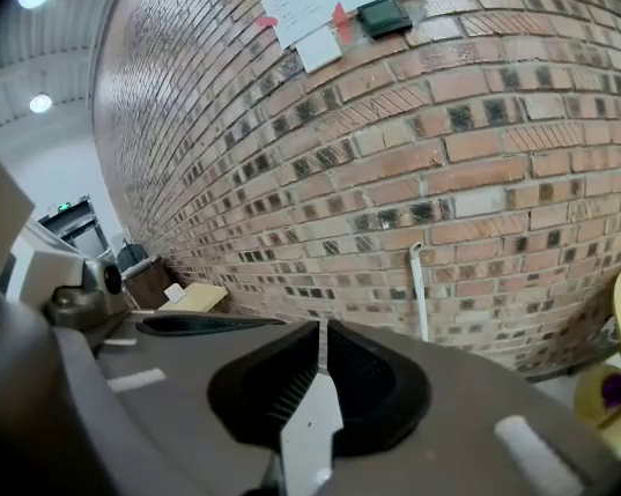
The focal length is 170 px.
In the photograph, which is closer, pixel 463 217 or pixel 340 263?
pixel 463 217

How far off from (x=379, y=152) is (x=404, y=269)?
307mm

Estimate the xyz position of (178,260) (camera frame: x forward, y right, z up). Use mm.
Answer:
(1327, -1132, -120)

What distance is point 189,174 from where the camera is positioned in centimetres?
66.5

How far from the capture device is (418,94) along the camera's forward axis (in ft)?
0.734

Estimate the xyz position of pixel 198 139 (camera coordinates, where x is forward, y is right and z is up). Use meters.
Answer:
(0.536, -0.433, 0.402)

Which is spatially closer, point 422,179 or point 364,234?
point 422,179

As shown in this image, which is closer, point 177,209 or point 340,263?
point 340,263

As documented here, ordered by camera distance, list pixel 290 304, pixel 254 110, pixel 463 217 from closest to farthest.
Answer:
pixel 463 217
pixel 254 110
pixel 290 304

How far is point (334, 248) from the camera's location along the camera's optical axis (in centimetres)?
50.2

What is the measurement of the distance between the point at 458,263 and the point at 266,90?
65.7cm

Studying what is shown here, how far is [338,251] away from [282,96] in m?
0.440

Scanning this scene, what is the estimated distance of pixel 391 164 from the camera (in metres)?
0.321

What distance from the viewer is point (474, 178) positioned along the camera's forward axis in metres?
0.249

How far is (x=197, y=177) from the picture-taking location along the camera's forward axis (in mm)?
646

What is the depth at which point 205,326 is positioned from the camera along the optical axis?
0.110m

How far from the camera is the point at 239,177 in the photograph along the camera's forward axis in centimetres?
53.5

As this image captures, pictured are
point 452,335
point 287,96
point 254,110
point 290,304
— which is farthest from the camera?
point 290,304

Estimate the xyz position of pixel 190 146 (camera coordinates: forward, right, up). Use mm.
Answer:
(576, -499, 404)

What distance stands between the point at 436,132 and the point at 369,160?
15.0 centimetres

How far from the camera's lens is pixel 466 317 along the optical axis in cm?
40.2

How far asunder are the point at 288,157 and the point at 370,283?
0.430 meters

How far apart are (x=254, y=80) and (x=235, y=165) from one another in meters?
0.265
